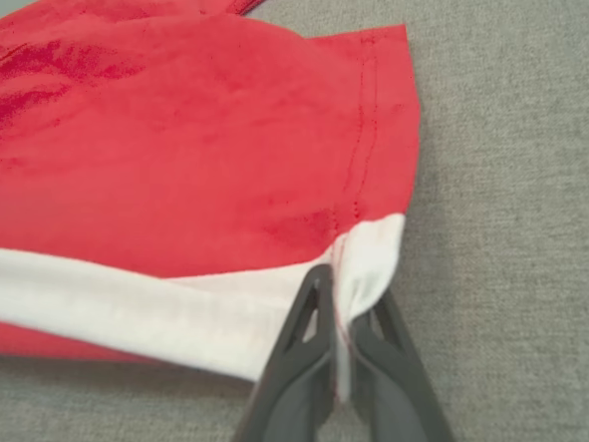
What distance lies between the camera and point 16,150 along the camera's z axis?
220 mm

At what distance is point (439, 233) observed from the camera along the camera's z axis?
5.36 inches

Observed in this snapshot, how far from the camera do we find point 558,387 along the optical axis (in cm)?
10.4

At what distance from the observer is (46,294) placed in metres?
0.152

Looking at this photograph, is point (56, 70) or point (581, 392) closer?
point (581, 392)

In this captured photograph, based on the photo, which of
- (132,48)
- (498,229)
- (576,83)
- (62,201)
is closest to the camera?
(498,229)

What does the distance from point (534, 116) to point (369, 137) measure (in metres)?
0.052

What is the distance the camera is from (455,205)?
0.457 feet

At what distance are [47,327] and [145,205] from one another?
4.9 centimetres

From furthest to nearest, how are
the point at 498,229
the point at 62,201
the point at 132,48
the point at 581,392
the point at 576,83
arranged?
1. the point at 132,48
2. the point at 62,201
3. the point at 576,83
4. the point at 498,229
5. the point at 581,392

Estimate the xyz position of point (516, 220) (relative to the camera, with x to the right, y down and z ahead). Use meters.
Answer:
(0.060, 0.000, 0.130)

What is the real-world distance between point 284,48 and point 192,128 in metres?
0.046

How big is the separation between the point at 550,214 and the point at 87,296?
132 millimetres

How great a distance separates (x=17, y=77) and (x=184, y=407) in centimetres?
18.8

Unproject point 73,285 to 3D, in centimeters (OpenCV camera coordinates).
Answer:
(-6.6, 2.0, 15.0)

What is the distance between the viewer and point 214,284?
138 millimetres

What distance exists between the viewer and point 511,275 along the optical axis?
122 millimetres

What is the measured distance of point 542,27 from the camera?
0.174m

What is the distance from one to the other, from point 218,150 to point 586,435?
13.8 cm

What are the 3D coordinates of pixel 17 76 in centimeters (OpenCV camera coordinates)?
(-13.1, -6.9, 24.2)

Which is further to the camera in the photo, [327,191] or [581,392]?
[327,191]

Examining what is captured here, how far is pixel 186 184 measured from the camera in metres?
0.172

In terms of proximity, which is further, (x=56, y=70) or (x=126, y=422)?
(x=56, y=70)
